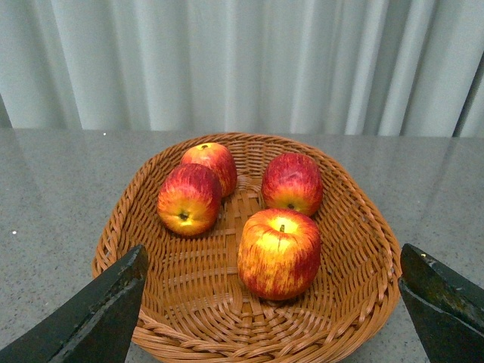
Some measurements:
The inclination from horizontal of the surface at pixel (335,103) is 87 degrees.
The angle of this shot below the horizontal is 29 degrees.
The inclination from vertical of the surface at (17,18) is 3 degrees.
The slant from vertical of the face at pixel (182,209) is 1 degree.
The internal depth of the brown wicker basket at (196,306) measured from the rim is 6 cm.
